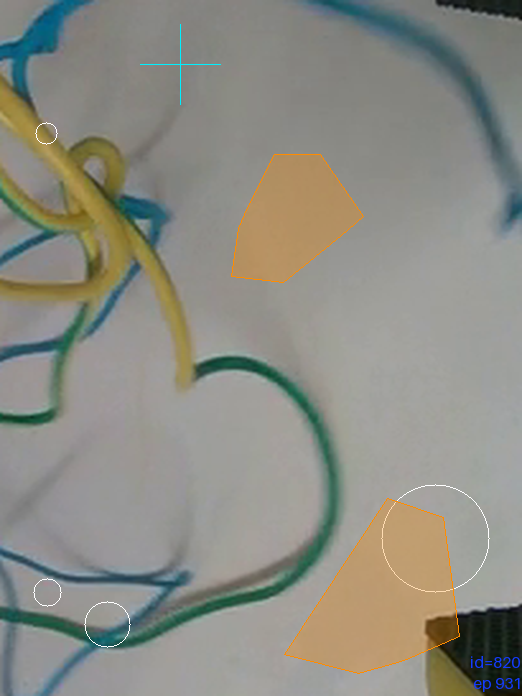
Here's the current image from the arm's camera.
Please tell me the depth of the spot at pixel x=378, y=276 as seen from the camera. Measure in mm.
199
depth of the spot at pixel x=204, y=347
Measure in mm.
217
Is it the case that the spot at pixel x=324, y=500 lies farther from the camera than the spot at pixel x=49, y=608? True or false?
false
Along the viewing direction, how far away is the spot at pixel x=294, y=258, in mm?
202
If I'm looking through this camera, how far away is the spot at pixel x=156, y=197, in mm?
205
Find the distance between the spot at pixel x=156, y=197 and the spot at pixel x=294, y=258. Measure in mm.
31
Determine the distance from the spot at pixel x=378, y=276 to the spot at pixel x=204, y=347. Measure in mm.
42
